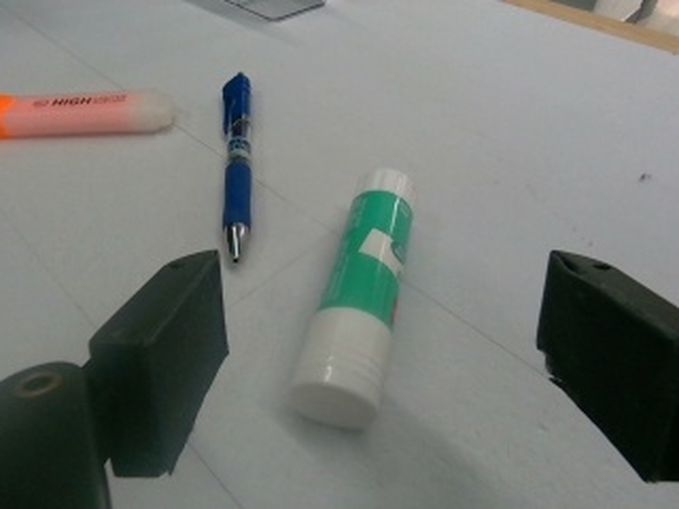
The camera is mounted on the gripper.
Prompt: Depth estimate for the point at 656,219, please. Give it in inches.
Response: Around 8.0 inches.

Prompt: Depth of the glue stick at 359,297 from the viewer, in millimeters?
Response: Around 139 millimeters.

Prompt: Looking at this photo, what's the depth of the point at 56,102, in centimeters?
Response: Around 23.2 centimeters.

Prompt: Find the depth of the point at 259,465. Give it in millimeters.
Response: Around 130 millimeters.

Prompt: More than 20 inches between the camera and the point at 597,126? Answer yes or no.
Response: No.

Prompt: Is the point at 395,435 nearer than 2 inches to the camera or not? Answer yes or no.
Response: No.

